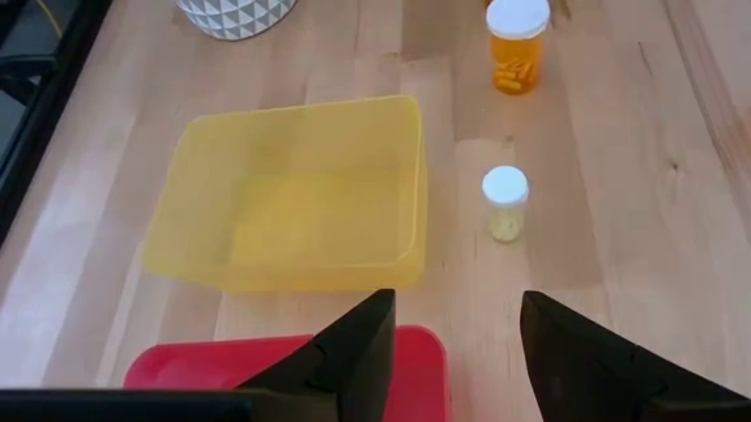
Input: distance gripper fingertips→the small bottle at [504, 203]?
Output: 0.155 metres
